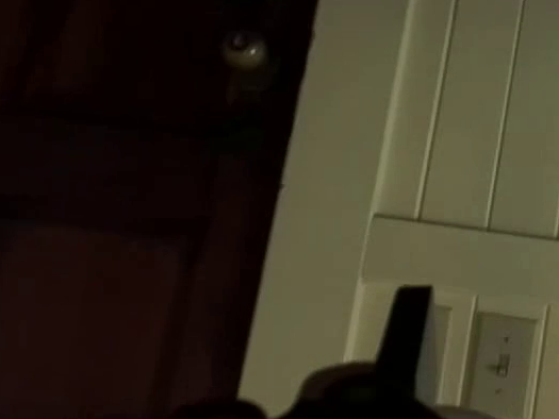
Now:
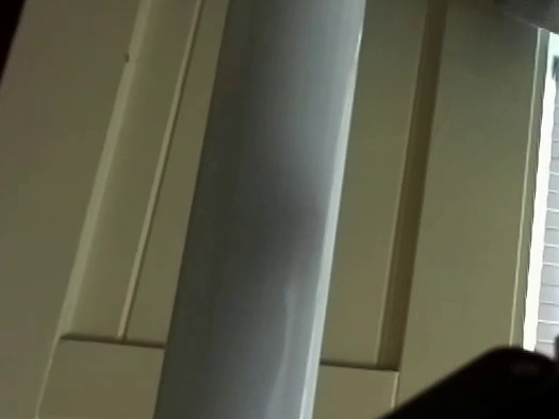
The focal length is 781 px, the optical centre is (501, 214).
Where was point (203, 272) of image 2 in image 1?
out of view
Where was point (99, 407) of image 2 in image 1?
[403, 272]
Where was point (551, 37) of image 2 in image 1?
out of view
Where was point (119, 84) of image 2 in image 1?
[406, 8]
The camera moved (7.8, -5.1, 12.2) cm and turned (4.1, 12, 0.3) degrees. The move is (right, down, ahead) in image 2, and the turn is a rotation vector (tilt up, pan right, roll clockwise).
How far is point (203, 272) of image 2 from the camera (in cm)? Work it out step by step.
Match in image 1: out of view, so can't triangulate
Depth ≈ 19.3 cm
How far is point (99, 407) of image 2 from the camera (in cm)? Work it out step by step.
Match in image 1: (403, 272)
Lens distortion: small
Without the rotation = (403, 272) rotated by (-4.1, -12, -0.3) degrees = (229, 334)
Parallax in x = 229 − 99 = 130 px
Pixels from centre = 229 − 501 = -272 px
Depth = (focal length × move right − pixels from centre × move ahead) / parallax = (781 × 7.8 − (-272) × 12.2) / 130 = (6091.8 − (-3318.4)) / 130 = 9410.2 / 130 = 72.4 cm
